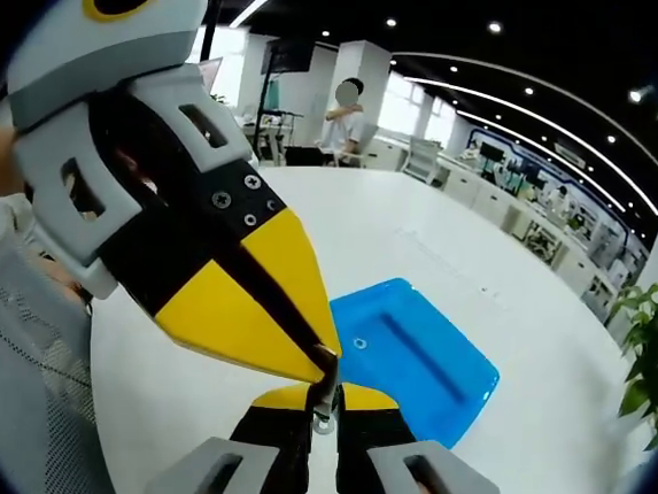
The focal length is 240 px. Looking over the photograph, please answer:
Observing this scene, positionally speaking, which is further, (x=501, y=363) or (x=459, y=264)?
(x=459, y=264)

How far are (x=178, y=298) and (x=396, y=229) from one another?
1.688 ft

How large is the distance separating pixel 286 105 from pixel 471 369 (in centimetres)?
430.2

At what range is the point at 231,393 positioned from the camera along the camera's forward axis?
17.0 centimetres

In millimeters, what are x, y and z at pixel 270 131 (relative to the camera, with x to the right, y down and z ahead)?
(-512, -1036, 1952)

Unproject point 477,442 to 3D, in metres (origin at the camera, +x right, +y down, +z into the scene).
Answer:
(0.157, 0.199, 0.154)

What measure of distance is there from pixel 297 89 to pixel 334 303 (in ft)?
14.14

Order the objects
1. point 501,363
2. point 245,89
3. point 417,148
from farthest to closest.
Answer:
1. point 245,89
2. point 417,148
3. point 501,363

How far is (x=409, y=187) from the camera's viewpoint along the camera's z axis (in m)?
0.88

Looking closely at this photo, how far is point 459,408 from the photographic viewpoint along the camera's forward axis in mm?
183

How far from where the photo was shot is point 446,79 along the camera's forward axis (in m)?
3.44

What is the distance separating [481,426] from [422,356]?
0.384ft

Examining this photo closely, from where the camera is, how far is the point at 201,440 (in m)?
0.12

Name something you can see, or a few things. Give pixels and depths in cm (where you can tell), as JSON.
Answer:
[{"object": "container", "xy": [418, 368], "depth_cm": 22.9}, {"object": "tweezers", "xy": [323, 413]}]

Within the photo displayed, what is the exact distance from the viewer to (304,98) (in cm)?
363.8

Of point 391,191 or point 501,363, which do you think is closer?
point 501,363

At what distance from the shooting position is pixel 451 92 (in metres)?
4.06

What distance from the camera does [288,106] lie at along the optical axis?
3.60 meters
